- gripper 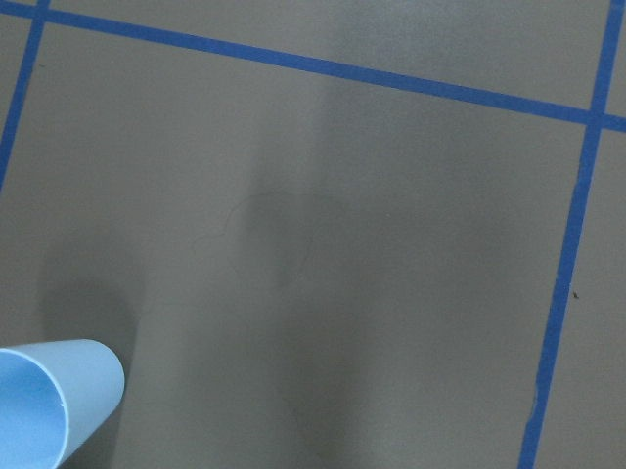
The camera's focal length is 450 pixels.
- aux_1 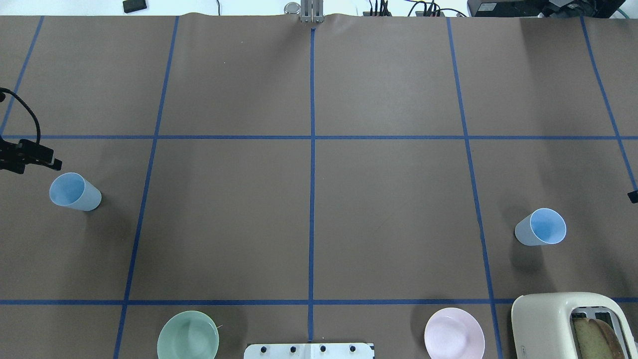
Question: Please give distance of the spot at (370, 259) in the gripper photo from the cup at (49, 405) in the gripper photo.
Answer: My estimate is 23.7 centimetres.

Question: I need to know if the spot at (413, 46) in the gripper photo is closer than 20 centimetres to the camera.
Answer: nope

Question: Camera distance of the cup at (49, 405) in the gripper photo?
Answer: Around 30.1 centimetres.

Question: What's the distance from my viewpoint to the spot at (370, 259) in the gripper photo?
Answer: 30.7 centimetres or so.

